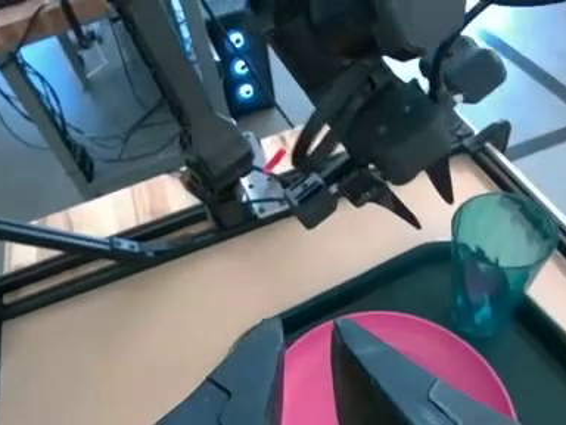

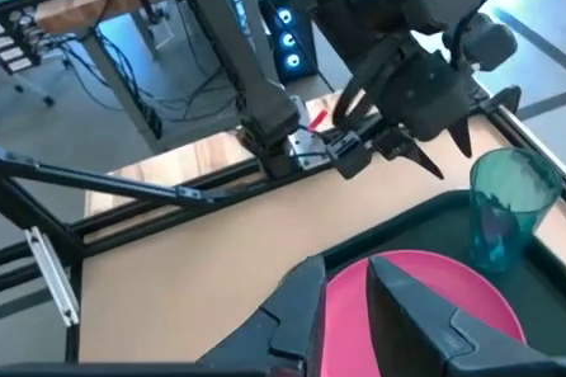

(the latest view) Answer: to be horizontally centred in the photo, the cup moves left.
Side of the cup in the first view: right.
